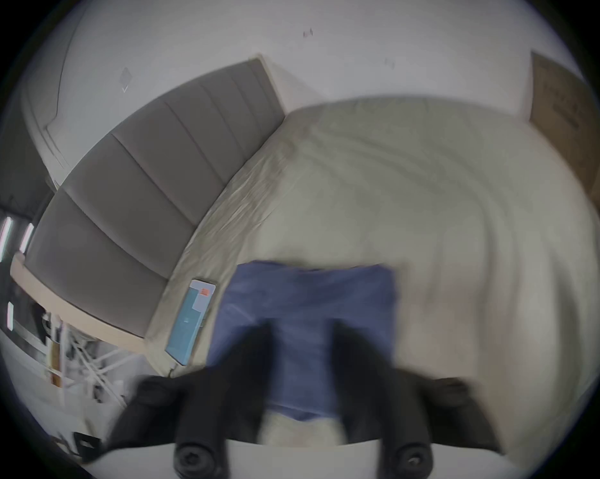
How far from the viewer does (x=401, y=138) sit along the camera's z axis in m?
0.407

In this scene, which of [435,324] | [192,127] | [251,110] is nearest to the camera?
[435,324]

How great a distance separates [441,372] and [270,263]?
0.299 metres

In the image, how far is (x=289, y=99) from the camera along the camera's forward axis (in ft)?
2.702

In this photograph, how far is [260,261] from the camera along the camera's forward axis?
30.9cm

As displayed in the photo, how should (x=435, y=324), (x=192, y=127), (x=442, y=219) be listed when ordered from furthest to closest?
(x=192, y=127)
(x=442, y=219)
(x=435, y=324)

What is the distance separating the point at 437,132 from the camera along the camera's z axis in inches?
15.22

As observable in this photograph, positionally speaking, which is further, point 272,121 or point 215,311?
point 272,121

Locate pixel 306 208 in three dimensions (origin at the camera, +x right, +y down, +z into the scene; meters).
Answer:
(0.013, -0.062, 0.356)

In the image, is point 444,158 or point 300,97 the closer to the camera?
point 444,158

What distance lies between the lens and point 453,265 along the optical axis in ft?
0.666

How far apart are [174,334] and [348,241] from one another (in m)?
0.369

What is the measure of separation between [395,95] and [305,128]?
21.10 inches

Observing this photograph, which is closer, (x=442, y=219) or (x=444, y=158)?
(x=442, y=219)

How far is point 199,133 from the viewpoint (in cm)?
41.6

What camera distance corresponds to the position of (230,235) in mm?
385

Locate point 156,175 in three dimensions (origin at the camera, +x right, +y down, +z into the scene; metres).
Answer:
(-0.335, -0.150, 0.325)

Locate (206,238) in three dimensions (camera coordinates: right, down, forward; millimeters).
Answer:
(-227, -4, 410)

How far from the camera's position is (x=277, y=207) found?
38.5 centimetres

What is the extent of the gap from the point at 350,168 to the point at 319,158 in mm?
104

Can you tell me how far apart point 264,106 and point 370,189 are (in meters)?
0.678

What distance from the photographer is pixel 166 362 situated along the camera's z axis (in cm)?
23.8

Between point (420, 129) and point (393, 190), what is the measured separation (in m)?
0.328
